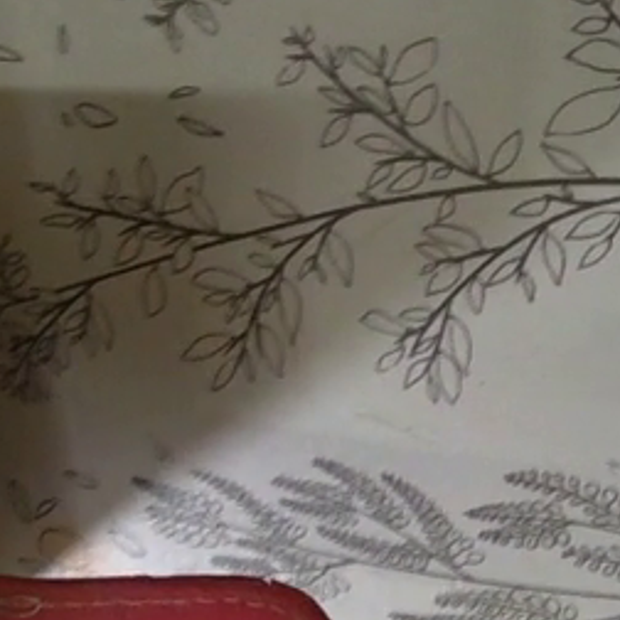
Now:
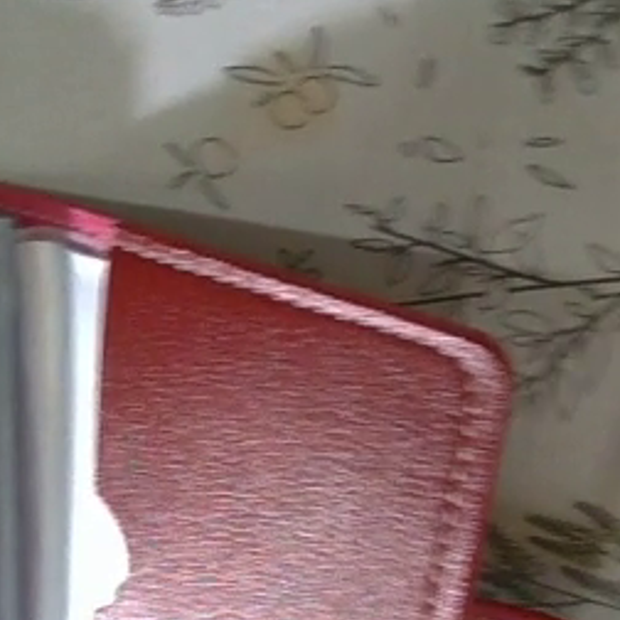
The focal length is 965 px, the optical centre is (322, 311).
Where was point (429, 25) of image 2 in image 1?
out of view
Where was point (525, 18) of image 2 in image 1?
out of view
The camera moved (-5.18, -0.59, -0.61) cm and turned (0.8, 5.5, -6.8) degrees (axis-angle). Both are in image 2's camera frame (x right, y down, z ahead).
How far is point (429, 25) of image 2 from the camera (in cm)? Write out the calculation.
Match in image 1: out of view, so can't triangulate
Depth by eye ~ 11.8 cm
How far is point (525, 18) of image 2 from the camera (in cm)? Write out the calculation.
Match in image 1: out of view, so can't triangulate
Depth by eye ~ 11.5 cm
